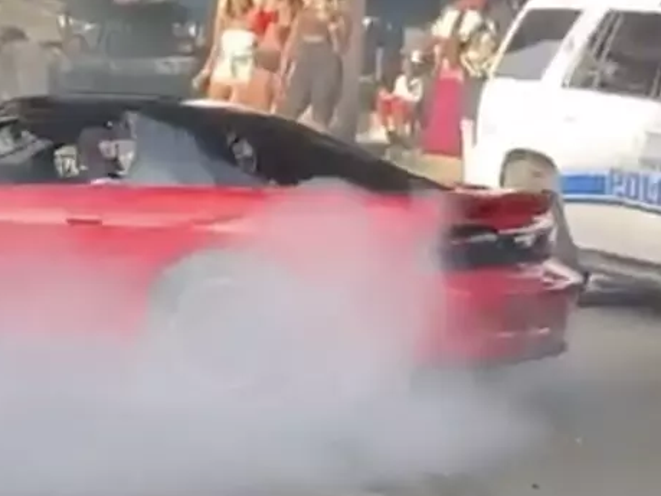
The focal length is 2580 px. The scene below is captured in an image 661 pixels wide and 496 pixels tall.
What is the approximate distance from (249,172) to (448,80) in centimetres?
1072

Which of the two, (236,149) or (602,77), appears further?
(602,77)

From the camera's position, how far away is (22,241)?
10779mm

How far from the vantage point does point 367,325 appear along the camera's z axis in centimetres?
1057

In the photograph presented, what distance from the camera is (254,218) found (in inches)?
419

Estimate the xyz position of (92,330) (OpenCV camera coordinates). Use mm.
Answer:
(-995, 347, 10865)

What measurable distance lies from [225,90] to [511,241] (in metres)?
9.91

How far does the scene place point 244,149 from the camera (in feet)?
36.2

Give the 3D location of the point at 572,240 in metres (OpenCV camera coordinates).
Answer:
(1.36, -0.04, 14.49)

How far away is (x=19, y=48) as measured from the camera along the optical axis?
972 inches

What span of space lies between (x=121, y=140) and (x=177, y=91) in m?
14.1

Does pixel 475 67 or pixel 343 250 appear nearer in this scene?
pixel 343 250

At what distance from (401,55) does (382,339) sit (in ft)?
53.8

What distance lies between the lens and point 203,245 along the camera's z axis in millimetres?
10656

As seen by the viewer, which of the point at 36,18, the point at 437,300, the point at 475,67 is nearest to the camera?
the point at 437,300

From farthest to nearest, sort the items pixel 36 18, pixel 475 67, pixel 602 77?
pixel 36 18
pixel 475 67
pixel 602 77

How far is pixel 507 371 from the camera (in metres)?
12.0

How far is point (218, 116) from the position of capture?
1117 cm

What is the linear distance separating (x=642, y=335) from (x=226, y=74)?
23.7 feet

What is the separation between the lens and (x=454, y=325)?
416 inches

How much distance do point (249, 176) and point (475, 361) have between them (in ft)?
4.06

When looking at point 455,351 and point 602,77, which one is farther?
point 602,77

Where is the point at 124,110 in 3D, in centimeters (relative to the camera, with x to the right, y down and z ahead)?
(-88, -59, 1105)
